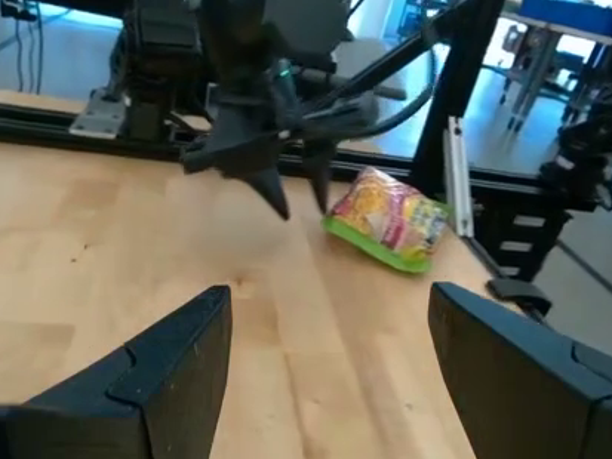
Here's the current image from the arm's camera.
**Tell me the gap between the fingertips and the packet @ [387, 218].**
The distance separating the packet @ [387, 218] from the fingertips is 365 mm.

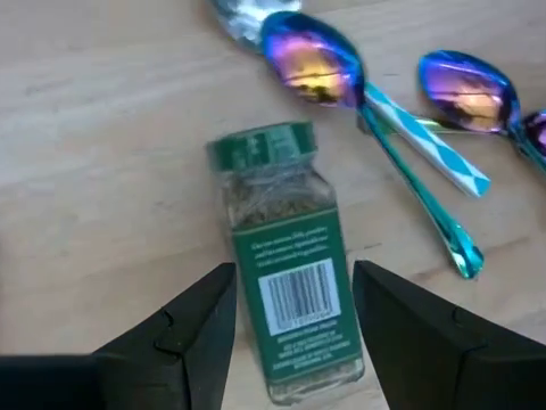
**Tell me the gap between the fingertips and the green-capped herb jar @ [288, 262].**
The distance separating the green-capped herb jar @ [288, 262] from the fingertips is 27 mm.

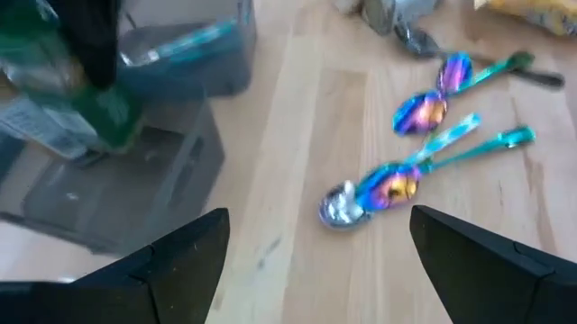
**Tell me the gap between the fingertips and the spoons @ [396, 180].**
The distance separating the spoons @ [396, 180] from the fingertips is 144 mm.

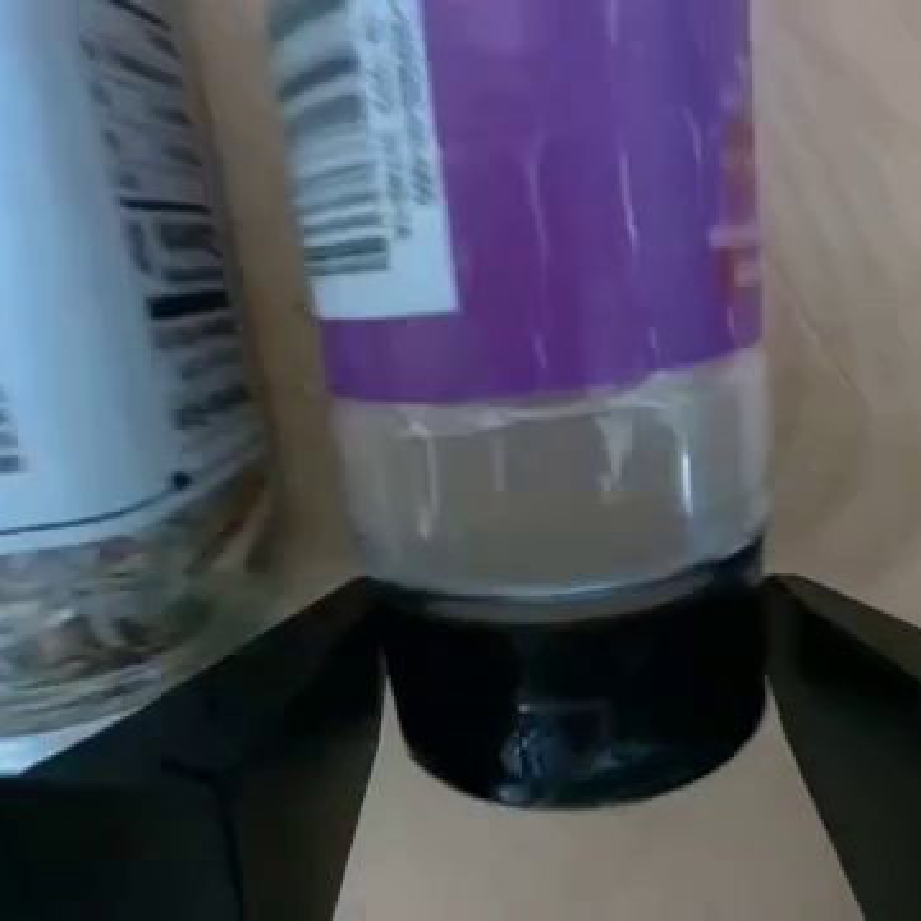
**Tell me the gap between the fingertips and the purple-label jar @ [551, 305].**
The distance separating the purple-label jar @ [551, 305] from the fingertips is 51 mm.

